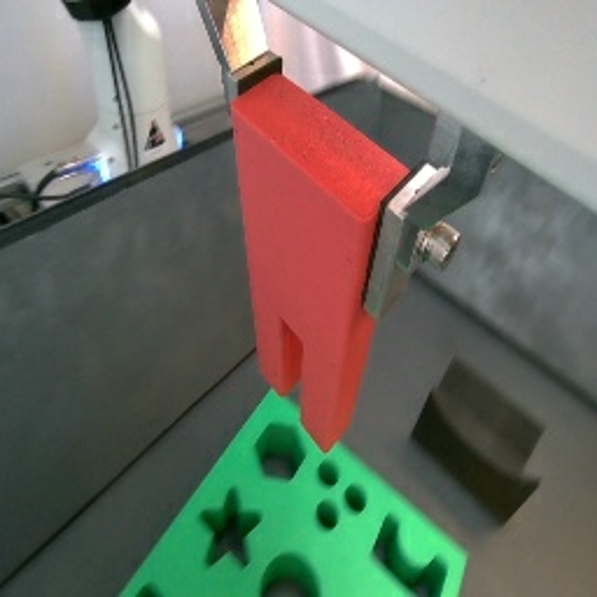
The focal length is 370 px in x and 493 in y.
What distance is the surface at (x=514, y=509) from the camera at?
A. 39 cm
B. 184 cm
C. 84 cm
A
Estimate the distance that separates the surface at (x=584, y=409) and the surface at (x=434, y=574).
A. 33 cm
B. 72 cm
A
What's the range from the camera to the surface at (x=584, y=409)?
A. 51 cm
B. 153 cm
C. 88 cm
A
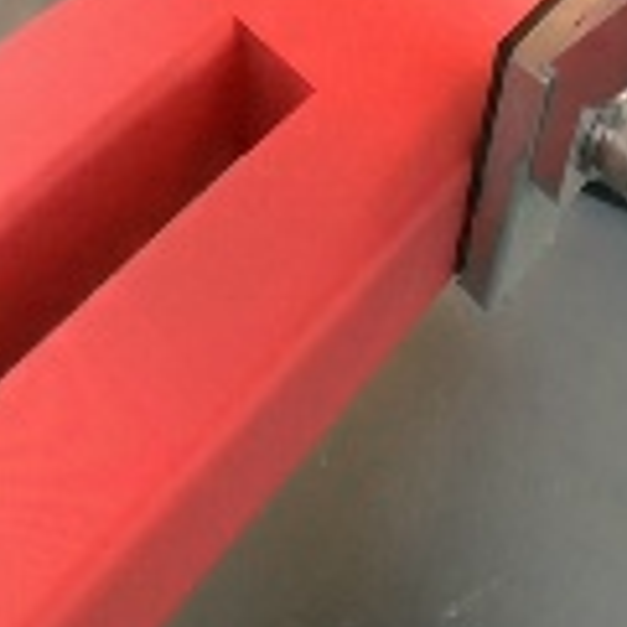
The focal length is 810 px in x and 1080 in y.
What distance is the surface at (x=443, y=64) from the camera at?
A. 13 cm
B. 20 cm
A
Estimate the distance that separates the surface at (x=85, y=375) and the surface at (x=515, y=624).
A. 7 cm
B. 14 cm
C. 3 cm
B
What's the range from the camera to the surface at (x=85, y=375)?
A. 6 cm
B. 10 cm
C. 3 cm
B
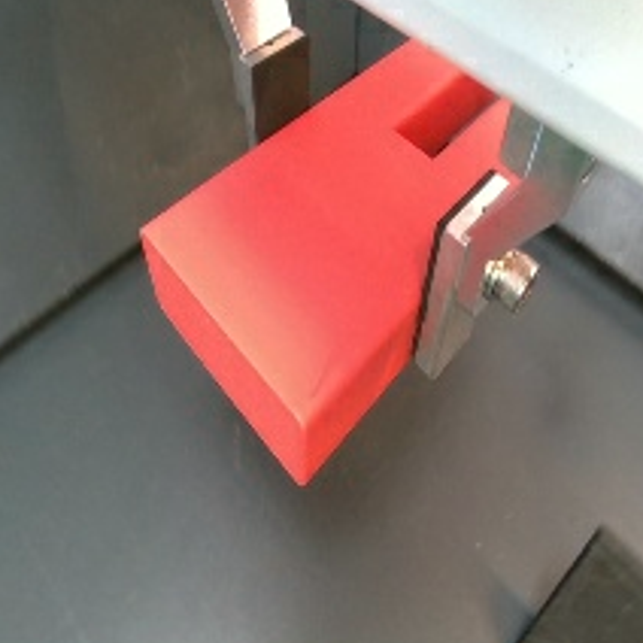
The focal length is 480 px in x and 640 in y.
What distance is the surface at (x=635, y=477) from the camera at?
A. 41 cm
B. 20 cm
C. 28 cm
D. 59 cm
B
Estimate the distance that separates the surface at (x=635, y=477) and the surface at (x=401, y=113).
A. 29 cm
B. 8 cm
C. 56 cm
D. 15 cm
D
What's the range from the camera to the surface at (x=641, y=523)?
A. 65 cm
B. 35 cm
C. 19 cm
C
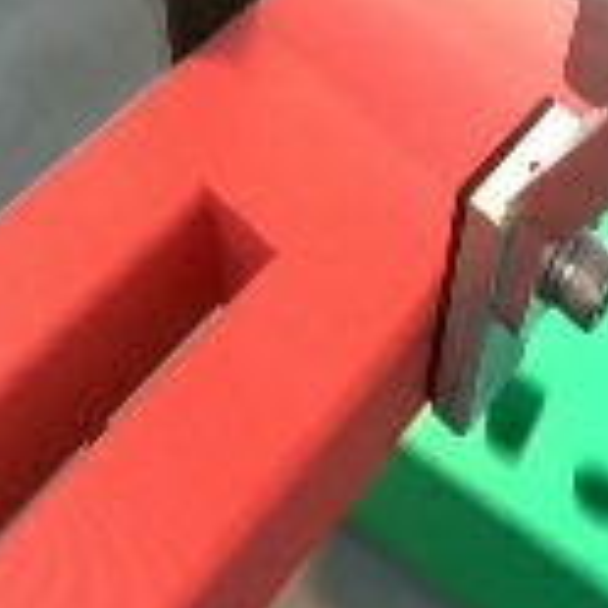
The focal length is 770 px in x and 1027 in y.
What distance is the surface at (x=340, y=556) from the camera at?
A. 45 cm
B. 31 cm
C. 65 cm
B
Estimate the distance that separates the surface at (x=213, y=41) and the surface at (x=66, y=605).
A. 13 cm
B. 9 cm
B
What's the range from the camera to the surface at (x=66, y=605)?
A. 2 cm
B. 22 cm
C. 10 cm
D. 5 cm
C
